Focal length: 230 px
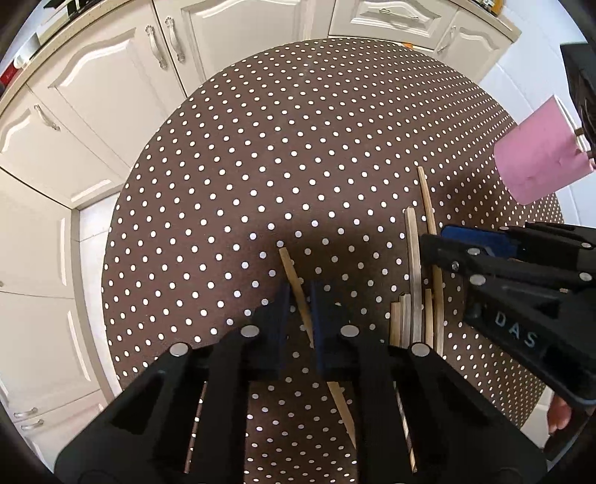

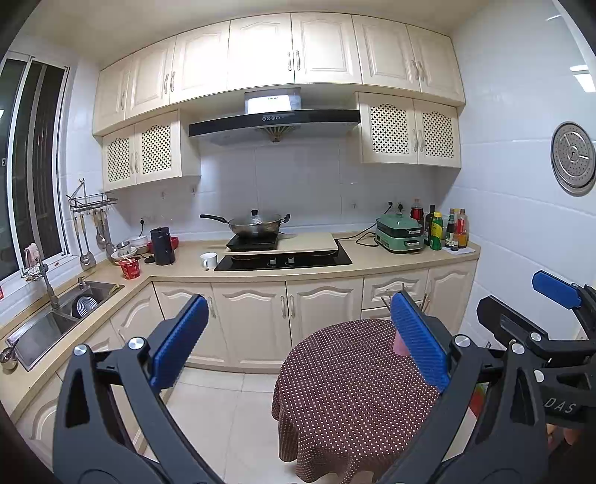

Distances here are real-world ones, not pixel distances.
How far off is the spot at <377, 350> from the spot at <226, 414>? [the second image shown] 1000 mm
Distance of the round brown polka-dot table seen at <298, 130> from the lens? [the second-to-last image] 150 mm
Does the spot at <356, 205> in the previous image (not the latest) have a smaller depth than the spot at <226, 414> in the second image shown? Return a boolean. True
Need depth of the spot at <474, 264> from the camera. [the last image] 1140 mm
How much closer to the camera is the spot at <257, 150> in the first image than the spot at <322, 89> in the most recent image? 972 mm
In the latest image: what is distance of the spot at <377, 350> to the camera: 652 mm
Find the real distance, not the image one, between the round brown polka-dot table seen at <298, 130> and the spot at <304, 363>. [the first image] 148 mm
